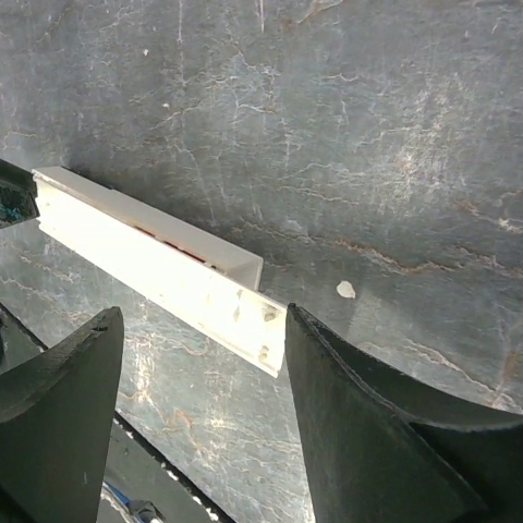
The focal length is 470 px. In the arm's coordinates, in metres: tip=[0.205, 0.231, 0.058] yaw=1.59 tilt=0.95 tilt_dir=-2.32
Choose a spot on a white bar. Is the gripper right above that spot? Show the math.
White bar: pixel (210, 300)
Where the gripper would land: (247, 299)
Gap right in the image ≈ -0.016 m
Gap up in the image ≈ -0.004 m
Image right, in the arm's axes = (cos(yaw), sin(yaw)) = (cos(1.59), sin(1.59)) = (-0.019, 1.000)
Image up, in the arm's axes = (-sin(yaw), cos(yaw)) = (-1.000, -0.019)
Move = gap right × image right + gap up × image up = -0.016 × (-0.019, 1.000) + (-0.004) × (-1.000, -0.019) = (0.004, -0.016) m
New position = tip + move = (0.205, 0.231) + (0.004, -0.016) = (0.209, 0.215) m
Length of the move = √(0.004² + (-0.016)²) = 0.016 m
Lined up (within 0.02 m)? 0.016 < 0.02, so yes
